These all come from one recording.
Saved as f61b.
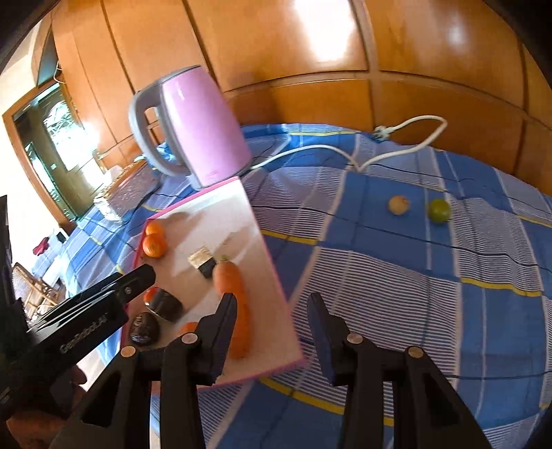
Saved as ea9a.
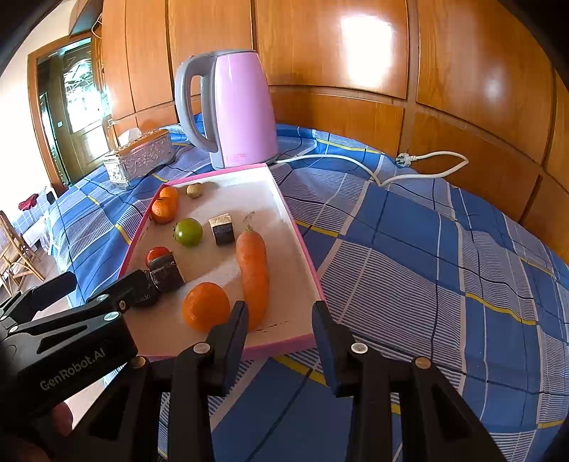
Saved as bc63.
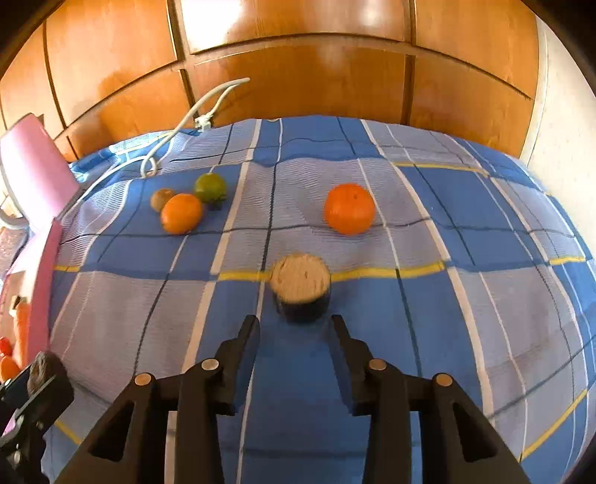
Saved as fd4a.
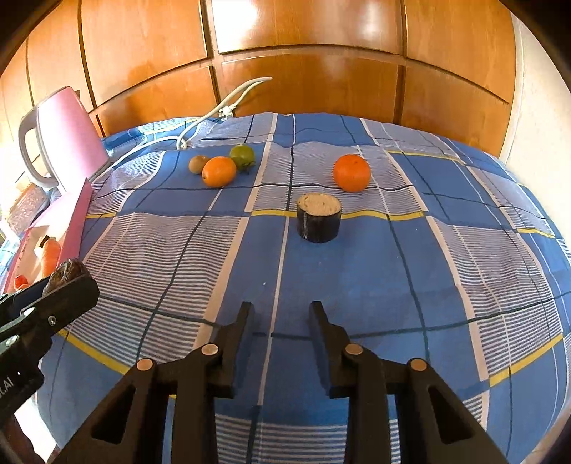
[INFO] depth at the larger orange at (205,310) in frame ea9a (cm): 15.2
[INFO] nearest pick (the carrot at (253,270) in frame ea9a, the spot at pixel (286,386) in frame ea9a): spot at pixel (286,386) in frame ea9a
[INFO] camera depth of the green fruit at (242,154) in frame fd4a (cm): 23.8
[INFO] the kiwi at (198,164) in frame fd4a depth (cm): 25.0
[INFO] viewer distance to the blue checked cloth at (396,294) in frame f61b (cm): 17.6
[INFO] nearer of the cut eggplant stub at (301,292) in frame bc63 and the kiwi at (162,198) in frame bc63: cut eggplant stub
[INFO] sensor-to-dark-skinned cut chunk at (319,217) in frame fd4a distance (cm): 15.1
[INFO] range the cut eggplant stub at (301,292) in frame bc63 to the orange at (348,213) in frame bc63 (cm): 7.1
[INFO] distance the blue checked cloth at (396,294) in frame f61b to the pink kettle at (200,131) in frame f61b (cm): 36.7
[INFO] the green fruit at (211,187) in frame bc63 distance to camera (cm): 19.4
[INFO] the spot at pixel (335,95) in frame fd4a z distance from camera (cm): 35.8
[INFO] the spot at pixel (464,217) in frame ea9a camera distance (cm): 29.1
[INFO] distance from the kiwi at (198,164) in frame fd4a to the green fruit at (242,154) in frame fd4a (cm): 6.0
